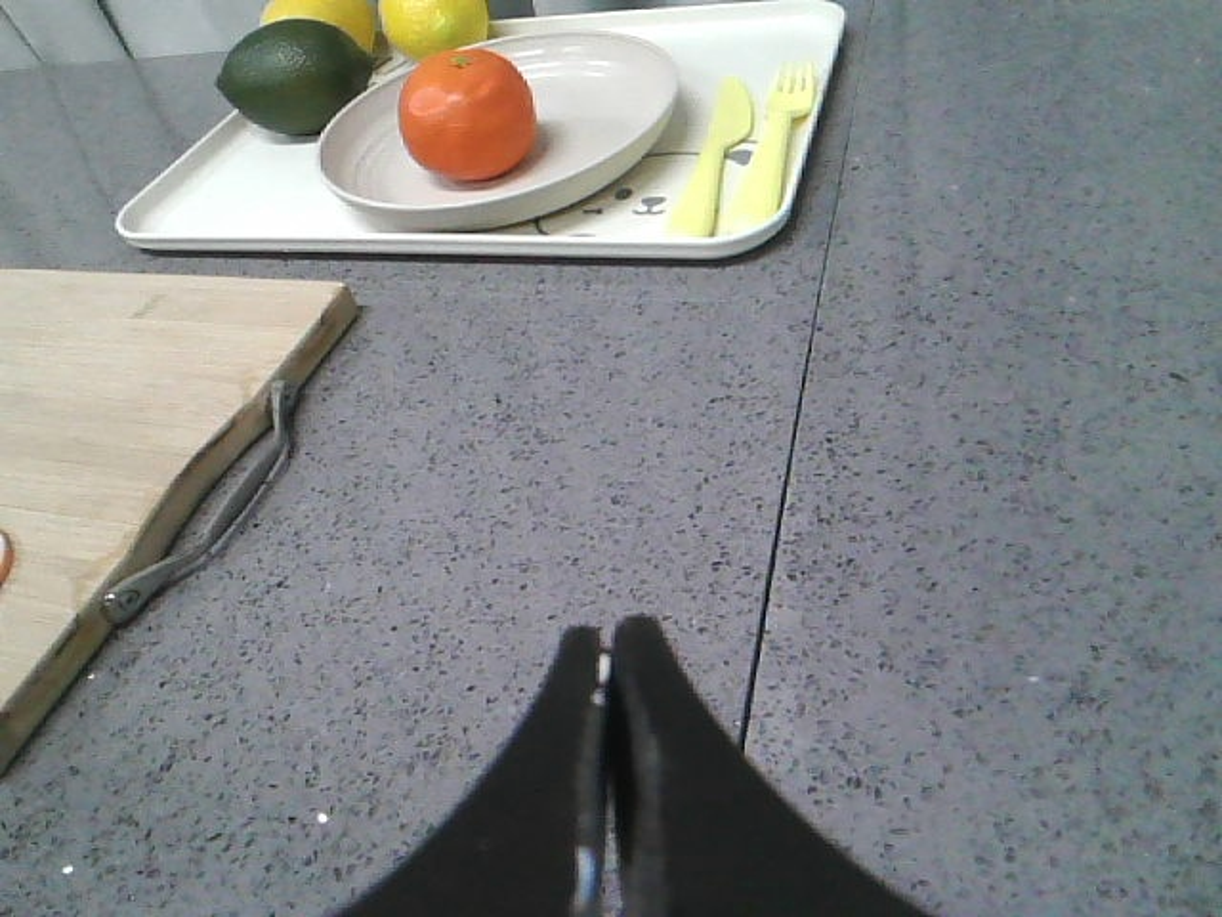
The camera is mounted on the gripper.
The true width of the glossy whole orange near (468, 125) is 6.8 cm.
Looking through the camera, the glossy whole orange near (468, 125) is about 46.6 cm away.
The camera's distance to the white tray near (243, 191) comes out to 55.4 cm.
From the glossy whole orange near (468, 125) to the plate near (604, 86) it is 13.7 cm.
